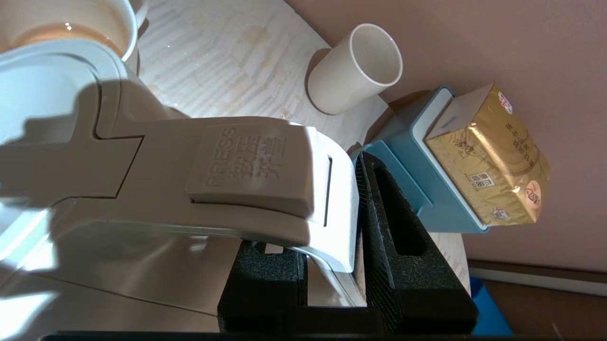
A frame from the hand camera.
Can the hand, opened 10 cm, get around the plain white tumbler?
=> Yes.
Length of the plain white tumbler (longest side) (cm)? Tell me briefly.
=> close to 11.9 cm
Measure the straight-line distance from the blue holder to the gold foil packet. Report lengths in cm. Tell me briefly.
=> Just about 8.2 cm.
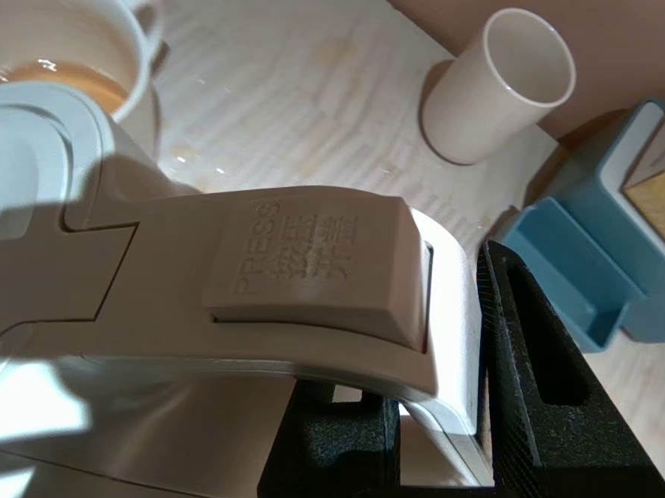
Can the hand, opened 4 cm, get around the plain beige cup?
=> No.
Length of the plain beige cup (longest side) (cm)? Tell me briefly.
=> close to 11.7 cm
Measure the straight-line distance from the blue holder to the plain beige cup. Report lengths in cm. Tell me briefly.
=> Just about 17.7 cm.
